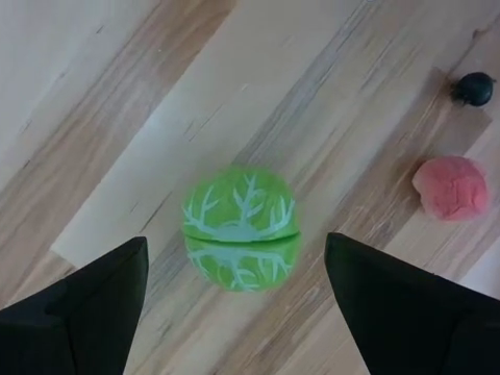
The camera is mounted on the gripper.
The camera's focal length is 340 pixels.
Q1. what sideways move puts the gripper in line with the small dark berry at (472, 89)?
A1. 11.3 centimetres to the right

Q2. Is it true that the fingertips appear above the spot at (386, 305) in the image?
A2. yes

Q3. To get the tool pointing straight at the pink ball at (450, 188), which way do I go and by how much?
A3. 10.2 centimetres to the right, 0.4 centimetres up

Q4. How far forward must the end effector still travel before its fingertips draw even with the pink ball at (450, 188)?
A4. 4.8 centimetres

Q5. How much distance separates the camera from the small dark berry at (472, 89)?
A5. 15.4 centimetres

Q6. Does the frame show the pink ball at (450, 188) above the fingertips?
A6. yes

